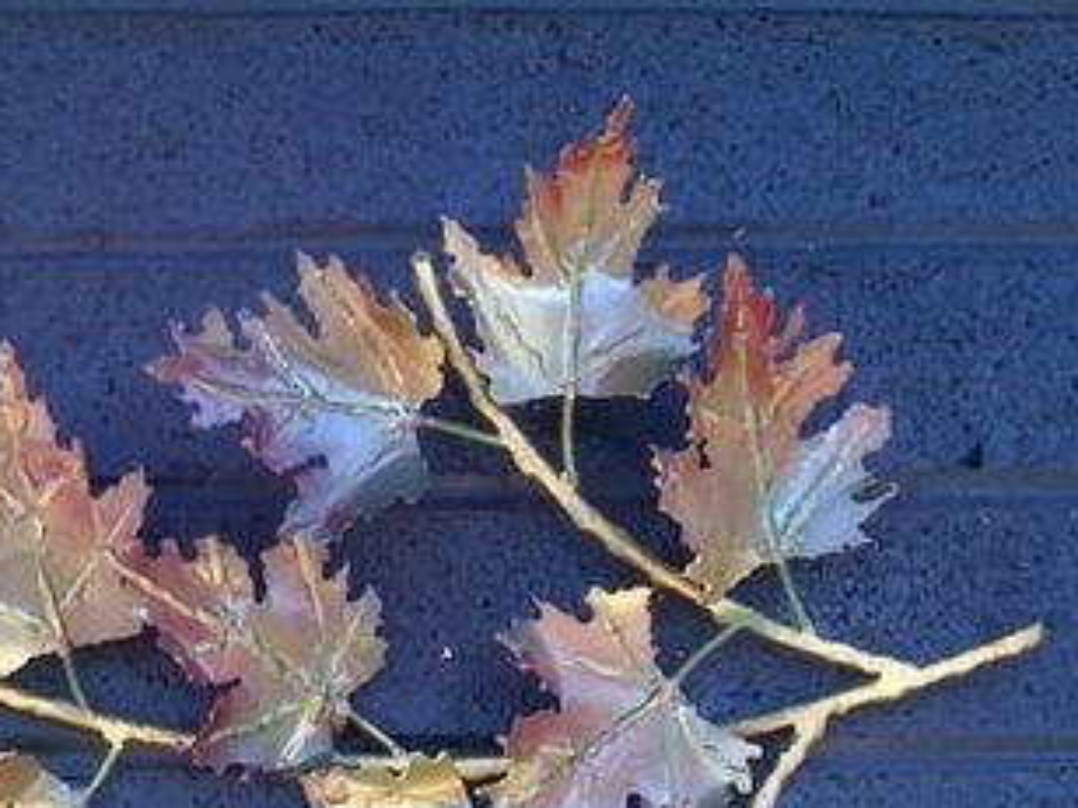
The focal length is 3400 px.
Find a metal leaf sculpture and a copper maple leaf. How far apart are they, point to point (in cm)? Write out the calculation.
Metal leaf sculpture: at (330, 648), depth ≈ 133.8 cm
Copper maple leaf: at (768, 449), depth ≈ 133.1 cm
Gap in the image plane ≈ 18.8 cm
Depth gap = 133.8 − 133.1 = 0.7 cm
Total distance = √(gap in the image plane² + depth gap²) = √(18.8² + 0.7²) = 18.8 cm
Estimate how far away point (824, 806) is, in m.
1.365
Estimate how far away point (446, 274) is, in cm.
138.3
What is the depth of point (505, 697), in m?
1.367
